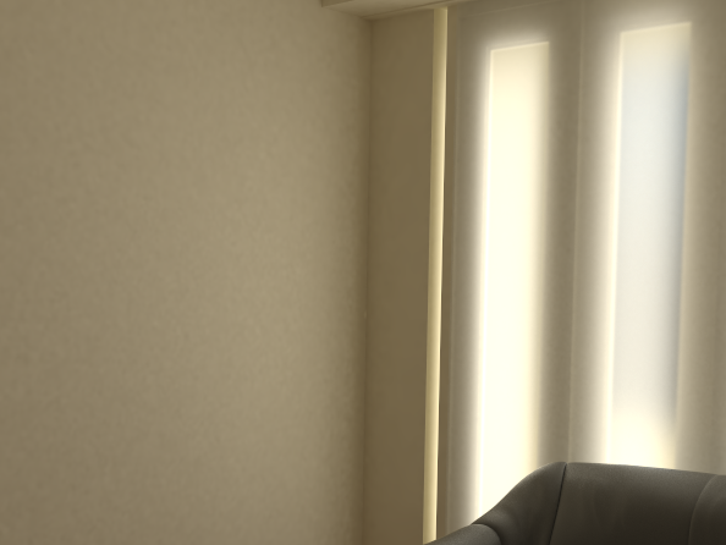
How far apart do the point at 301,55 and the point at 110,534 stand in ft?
6.63

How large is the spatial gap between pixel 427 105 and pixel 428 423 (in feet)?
4.32

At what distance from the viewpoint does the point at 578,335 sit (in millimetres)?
3990

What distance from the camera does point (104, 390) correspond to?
377cm

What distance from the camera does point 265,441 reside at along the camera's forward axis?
4.33m

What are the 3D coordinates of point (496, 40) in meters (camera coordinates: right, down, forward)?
(0.52, -0.89, 4.25)

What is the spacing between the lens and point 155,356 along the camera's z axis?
3928 mm

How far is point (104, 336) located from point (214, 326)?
49 centimetres

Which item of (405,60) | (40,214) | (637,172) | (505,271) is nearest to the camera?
(40,214)

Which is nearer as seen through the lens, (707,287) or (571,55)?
(707,287)

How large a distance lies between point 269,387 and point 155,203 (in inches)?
35.7

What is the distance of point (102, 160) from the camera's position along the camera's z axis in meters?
3.75

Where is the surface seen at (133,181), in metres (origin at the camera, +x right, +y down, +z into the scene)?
(-0.81, -0.32, 3.85)

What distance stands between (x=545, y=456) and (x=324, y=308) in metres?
1.12

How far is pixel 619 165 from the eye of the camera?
3882mm

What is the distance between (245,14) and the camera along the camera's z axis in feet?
13.8

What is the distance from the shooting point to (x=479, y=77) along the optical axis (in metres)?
4.31

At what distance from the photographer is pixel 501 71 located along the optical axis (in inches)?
167

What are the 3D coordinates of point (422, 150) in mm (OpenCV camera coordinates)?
(244, -502, 4528)

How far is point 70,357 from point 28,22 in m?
1.11

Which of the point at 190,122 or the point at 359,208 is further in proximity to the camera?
the point at 359,208

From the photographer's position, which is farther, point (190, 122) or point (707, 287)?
point (190, 122)

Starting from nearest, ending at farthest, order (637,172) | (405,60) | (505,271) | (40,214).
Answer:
(40,214)
(637,172)
(505,271)
(405,60)
